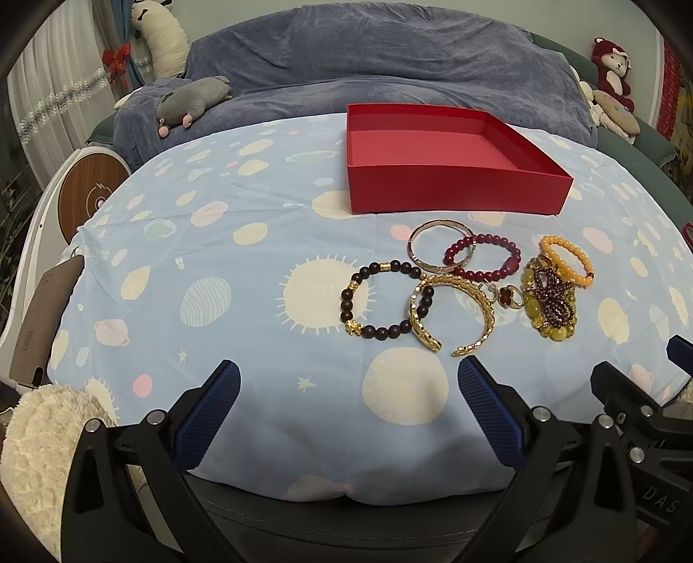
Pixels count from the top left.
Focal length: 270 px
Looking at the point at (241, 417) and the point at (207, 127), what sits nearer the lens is the point at (241, 417).
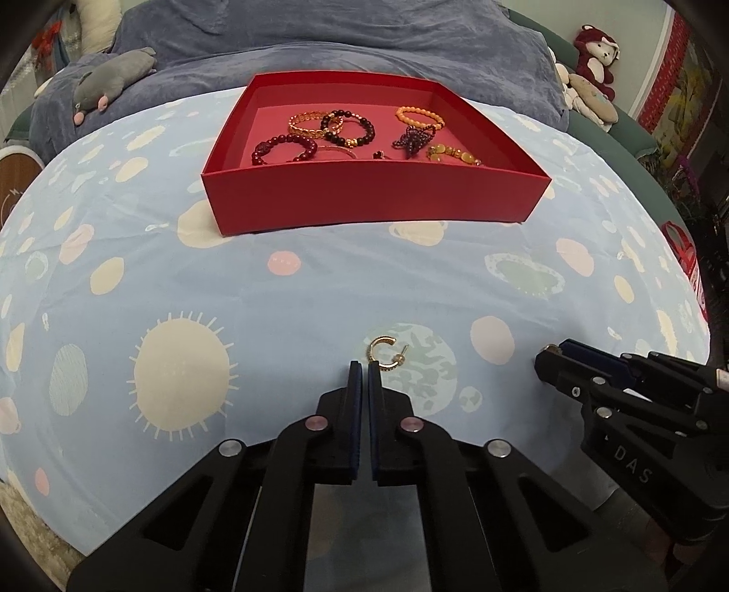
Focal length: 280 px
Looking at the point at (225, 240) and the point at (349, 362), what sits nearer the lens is the point at (349, 362).
